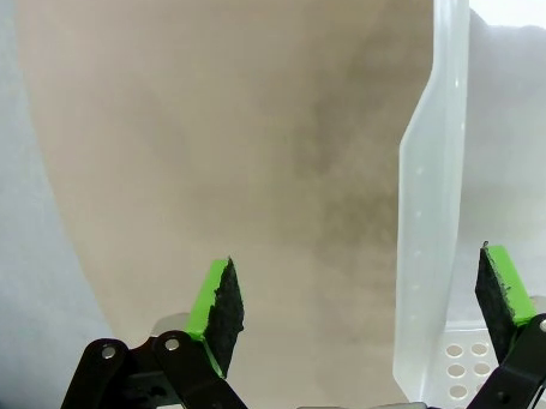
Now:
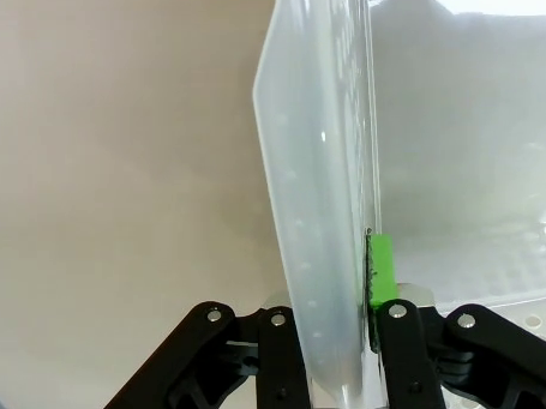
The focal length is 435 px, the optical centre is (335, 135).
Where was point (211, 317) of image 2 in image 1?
on the gripper
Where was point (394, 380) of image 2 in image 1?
on the gripper
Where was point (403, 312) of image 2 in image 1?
on the gripper
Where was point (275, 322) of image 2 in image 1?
on the gripper
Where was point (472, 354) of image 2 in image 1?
on the gripper
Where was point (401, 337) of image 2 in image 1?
on the gripper
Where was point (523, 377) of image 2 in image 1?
on the gripper
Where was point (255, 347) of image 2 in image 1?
on the gripper
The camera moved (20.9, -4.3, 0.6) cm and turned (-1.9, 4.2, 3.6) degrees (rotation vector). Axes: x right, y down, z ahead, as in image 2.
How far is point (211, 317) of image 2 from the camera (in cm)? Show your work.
Match in image 1: it moves with the camera, so can't triangulate
Depth: about 9.9 cm
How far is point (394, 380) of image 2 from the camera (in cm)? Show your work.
Match in image 1: it moves with the camera, so can't triangulate
Depth: about 8.0 cm
